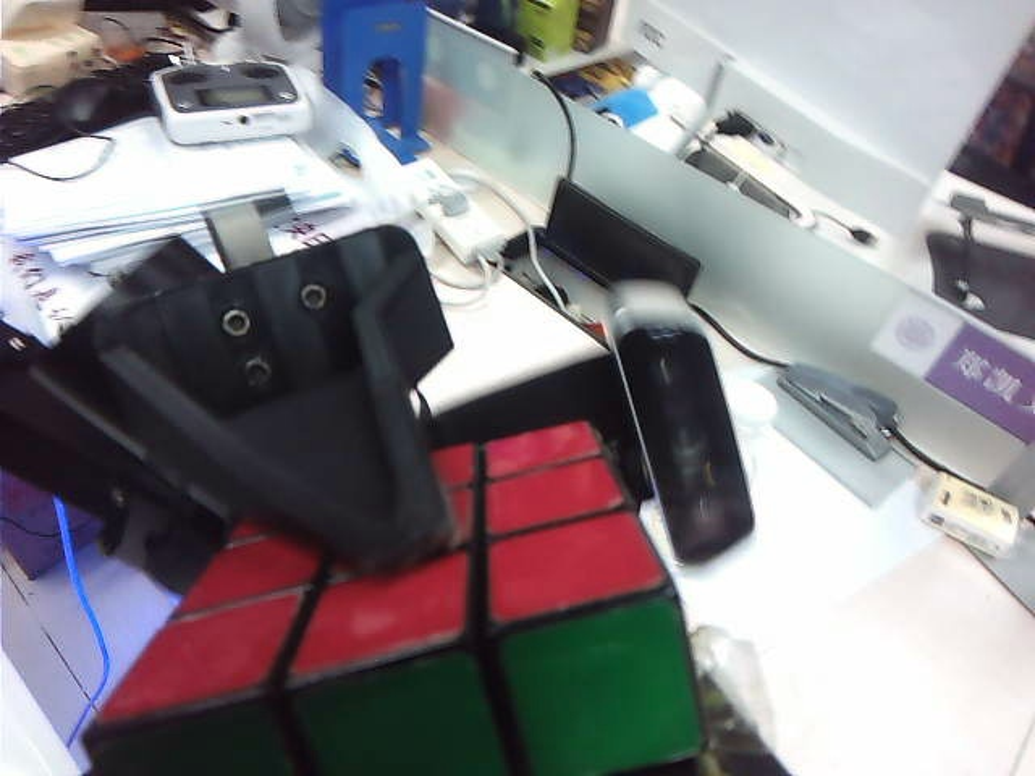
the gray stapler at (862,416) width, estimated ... 5 cm.
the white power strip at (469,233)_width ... 6 cm.
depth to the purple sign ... 71 cm.
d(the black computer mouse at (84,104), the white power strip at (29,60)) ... 11 cm.
